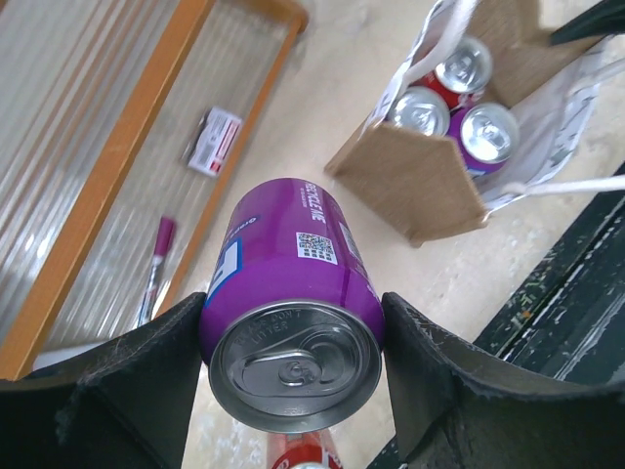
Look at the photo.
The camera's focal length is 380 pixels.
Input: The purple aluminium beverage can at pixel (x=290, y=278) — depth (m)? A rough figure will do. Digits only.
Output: 0.12
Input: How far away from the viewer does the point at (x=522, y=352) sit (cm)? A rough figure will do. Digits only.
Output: 44
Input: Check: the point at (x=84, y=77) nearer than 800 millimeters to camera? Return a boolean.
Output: True
